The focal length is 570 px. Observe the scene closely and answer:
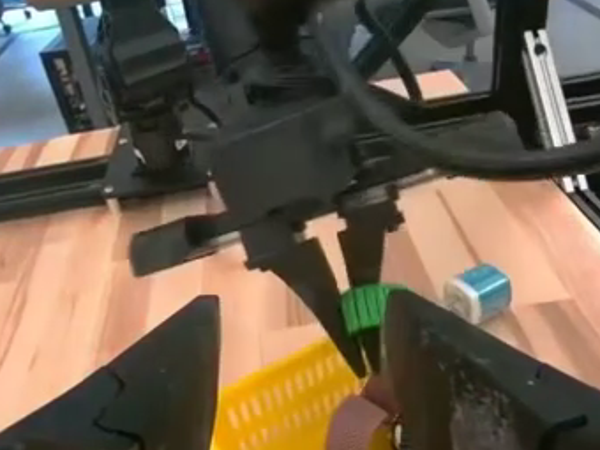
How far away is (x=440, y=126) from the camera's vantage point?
1.982 ft

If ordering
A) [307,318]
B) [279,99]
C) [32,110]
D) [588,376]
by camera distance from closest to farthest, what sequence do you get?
[279,99], [588,376], [307,318], [32,110]

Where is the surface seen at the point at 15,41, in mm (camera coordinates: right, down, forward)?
(-2104, -1353, 4021)

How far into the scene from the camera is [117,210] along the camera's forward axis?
1.899 ft

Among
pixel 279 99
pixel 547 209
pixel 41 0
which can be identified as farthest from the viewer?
pixel 41 0

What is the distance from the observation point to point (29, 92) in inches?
129.59

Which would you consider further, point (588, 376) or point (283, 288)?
point (283, 288)

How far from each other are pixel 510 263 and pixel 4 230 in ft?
1.603

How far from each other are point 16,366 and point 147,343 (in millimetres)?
403

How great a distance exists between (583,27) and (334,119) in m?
3.139

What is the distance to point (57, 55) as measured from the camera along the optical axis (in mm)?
2349

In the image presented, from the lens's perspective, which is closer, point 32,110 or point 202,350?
point 202,350

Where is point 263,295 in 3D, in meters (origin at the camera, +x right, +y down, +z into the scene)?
(-0.030, 0.056, 0.454)

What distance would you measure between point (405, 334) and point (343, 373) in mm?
255

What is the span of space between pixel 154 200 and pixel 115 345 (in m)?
0.199

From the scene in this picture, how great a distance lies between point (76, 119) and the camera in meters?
2.403

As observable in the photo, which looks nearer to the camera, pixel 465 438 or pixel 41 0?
pixel 465 438

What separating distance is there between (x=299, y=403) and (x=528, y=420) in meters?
0.281

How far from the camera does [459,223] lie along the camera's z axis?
0.497m

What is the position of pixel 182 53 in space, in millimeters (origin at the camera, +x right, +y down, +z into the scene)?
(-107, -155, 509)

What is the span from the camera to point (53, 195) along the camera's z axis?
1.935 ft

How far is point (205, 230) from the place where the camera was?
283 millimetres

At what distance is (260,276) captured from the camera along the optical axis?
0.473 metres
